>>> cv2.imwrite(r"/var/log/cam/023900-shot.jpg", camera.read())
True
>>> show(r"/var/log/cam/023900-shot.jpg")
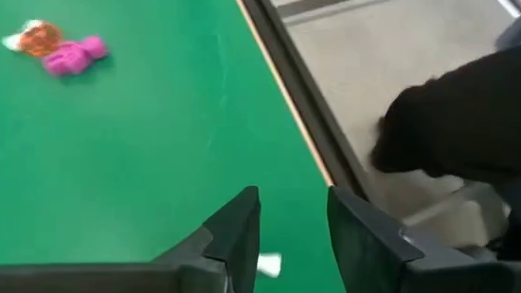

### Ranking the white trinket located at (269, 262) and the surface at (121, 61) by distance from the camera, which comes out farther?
the surface at (121, 61)

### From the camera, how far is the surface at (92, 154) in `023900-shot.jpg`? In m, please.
0.168 m

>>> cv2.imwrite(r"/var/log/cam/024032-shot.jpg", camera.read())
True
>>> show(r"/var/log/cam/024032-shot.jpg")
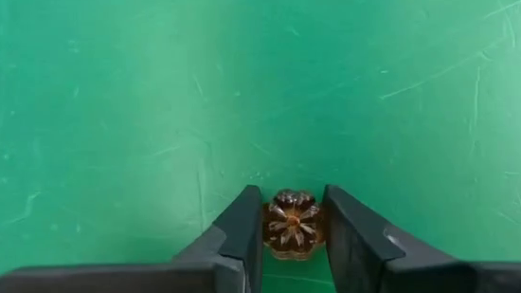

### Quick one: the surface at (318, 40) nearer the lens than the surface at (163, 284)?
no

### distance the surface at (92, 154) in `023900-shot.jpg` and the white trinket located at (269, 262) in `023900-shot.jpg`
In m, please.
0.111 m

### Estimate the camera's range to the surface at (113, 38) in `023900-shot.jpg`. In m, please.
0.197 m

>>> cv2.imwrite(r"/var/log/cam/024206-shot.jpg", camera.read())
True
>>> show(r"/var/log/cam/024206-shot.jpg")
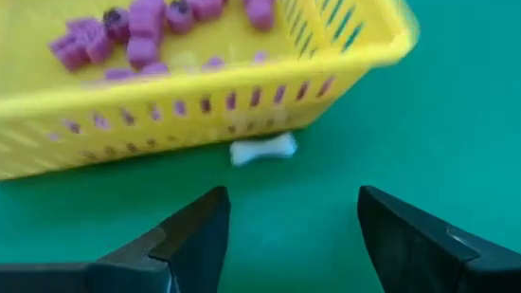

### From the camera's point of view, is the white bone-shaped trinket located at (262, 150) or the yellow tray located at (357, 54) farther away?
the white bone-shaped trinket

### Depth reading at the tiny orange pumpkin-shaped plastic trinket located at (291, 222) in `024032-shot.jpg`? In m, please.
0.084 m

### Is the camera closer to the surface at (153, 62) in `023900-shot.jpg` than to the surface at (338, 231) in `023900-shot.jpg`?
no

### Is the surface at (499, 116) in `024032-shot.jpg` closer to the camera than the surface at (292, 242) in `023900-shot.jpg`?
yes

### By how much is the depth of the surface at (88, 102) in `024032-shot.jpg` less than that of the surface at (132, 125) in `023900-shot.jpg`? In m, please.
0.085 m

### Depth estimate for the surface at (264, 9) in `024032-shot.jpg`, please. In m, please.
0.094 m

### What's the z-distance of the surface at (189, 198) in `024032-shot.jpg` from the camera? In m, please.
0.088 m

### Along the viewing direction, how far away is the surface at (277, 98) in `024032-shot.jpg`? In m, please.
0.090 m

